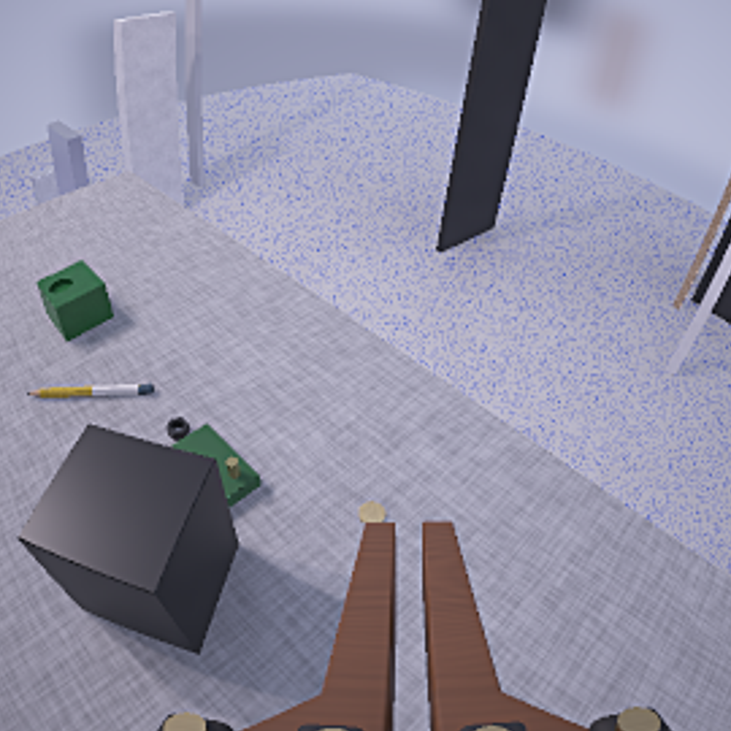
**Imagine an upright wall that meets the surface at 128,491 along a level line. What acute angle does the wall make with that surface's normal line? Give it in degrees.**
0

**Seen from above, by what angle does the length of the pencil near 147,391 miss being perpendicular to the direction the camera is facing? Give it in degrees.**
7

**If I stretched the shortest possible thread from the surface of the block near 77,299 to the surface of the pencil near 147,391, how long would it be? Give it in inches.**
3

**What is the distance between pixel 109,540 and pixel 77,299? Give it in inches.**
12

